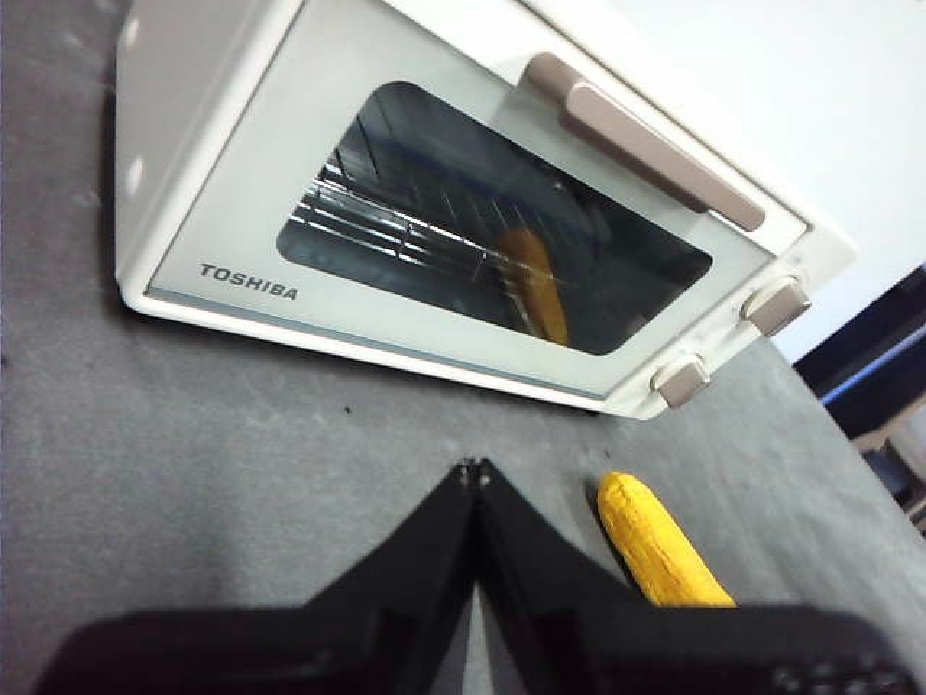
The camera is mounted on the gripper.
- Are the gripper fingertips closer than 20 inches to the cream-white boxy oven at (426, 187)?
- yes
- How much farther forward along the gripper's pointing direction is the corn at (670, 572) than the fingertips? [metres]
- 0.189 metres
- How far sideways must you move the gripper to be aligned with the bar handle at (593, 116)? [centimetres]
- right 3.9 centimetres
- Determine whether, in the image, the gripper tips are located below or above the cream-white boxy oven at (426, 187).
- below
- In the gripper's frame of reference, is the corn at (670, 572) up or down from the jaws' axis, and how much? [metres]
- down 0.170 metres
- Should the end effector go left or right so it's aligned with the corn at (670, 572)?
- right
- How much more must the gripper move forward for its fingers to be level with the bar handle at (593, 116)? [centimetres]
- 13.0 centimetres
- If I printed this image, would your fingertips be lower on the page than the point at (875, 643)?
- no
